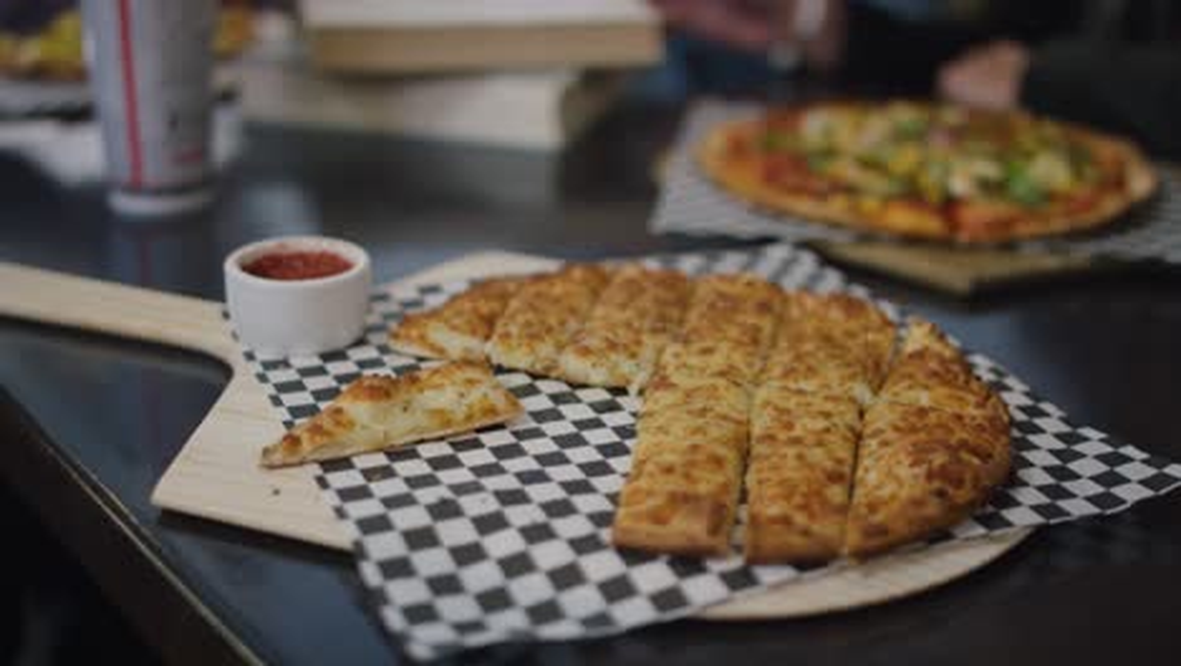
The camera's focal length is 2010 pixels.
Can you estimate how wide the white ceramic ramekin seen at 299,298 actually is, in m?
Maybe 0.069 metres.
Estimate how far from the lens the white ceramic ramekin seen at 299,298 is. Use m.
Its depth is about 0.991 metres.
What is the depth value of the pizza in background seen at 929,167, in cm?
Depth: 129.4 centimetres.
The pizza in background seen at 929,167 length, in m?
0.291 metres or so.
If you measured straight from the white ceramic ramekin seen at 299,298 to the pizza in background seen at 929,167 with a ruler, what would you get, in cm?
Somewhere around 48.1 centimetres.
